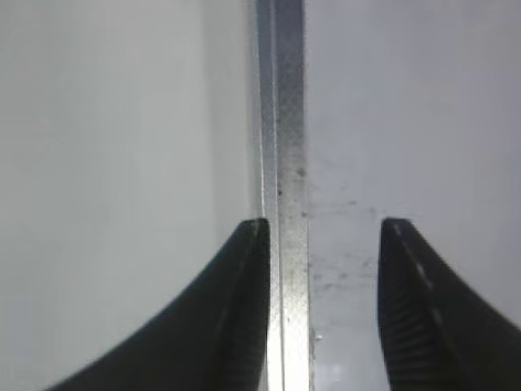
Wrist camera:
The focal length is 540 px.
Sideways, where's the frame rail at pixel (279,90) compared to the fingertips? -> Left by 1.6 centimetres
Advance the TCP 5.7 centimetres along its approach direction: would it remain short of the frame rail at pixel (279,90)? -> Yes
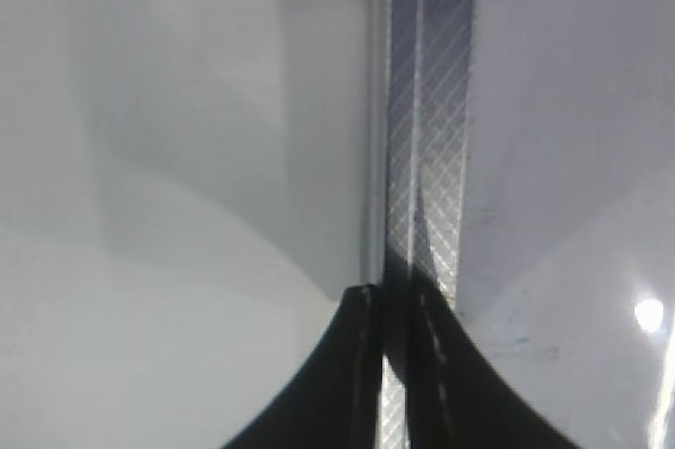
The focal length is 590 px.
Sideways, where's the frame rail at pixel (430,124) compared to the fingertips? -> Right by 0.6 centimetres
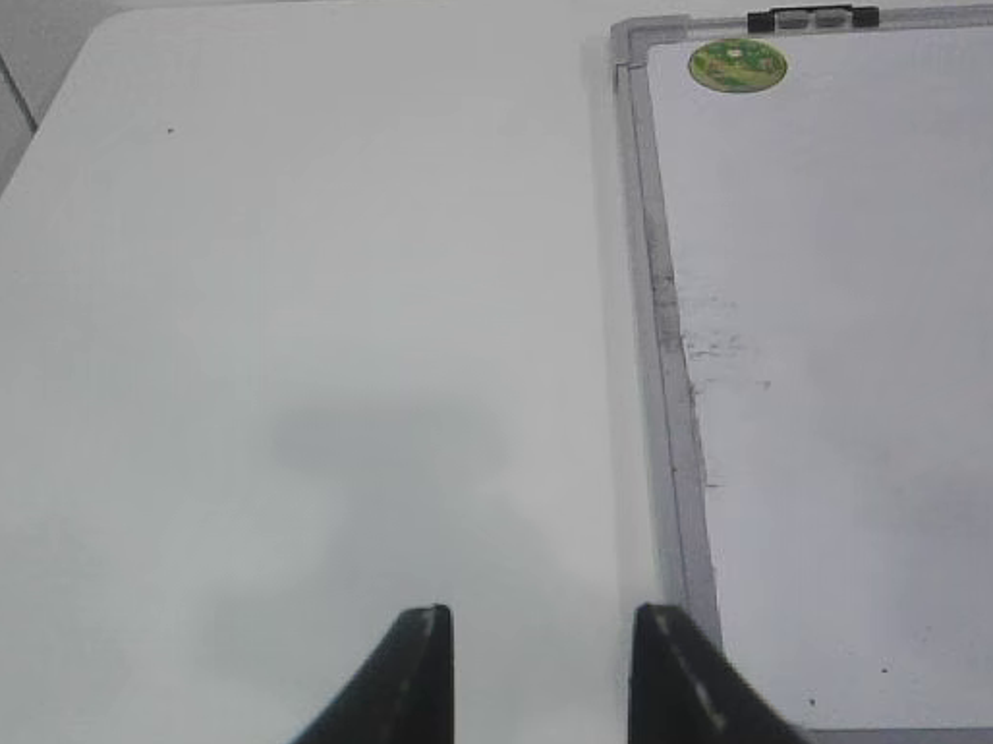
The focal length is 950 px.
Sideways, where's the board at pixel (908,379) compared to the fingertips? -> Right by 15.8 centimetres
